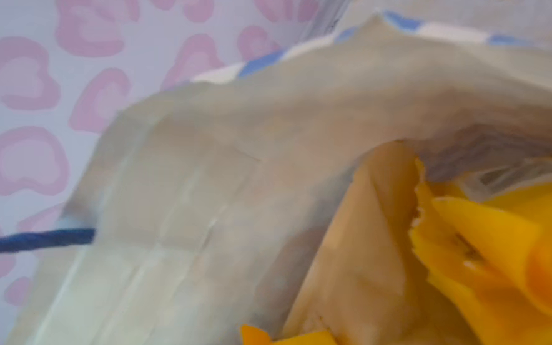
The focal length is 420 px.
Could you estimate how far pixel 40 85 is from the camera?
1.377ft

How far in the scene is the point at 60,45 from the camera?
0.42m

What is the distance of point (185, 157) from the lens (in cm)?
13.1

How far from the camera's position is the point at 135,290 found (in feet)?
0.49

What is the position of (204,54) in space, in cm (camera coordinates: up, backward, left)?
(11.7, -50.3, 7.5)

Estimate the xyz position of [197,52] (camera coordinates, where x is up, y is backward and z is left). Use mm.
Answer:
(117, -497, 81)

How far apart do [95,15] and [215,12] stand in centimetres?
12.0

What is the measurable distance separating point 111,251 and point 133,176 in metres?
0.03

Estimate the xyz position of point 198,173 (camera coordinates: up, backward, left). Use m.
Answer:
(-0.001, -0.137, 0.023)

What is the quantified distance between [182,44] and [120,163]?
1.258 feet

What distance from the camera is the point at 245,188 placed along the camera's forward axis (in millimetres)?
151

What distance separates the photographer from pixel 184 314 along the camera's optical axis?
0.543 ft

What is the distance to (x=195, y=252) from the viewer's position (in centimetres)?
15.4

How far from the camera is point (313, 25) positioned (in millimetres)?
568

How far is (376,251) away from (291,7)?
0.46 m

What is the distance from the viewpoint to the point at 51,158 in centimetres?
44.6

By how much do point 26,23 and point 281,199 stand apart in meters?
0.33
